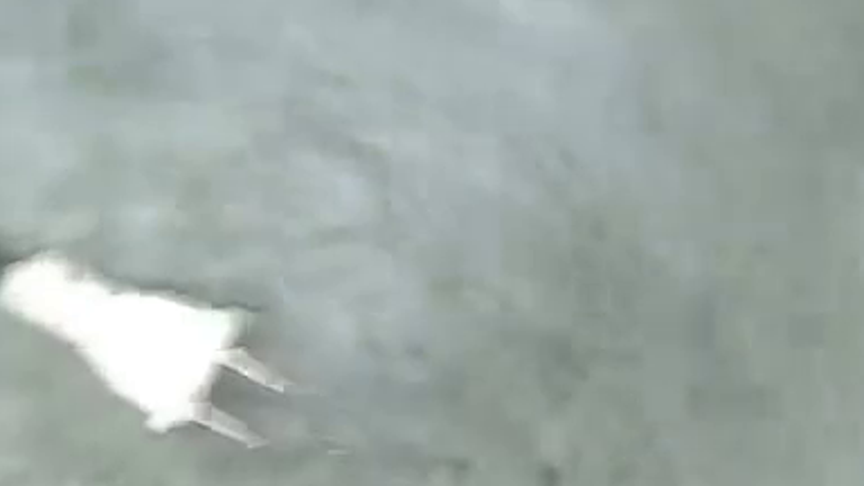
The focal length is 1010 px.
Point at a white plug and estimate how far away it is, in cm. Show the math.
Pixel: (156, 345)
Edge pixels: (124, 398), (155, 293)
Apparent size = sqrt((155 - 124)^2 + (398 - 293)^2) = 109 px
Physical size ≈ 2.2 cm
Distance from the camera = focal length * physical size / apparent size = 1010 * 2.2 / 109 = 20.4 cm
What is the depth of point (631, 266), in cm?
20.1
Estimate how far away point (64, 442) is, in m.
0.199
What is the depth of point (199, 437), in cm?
20.2
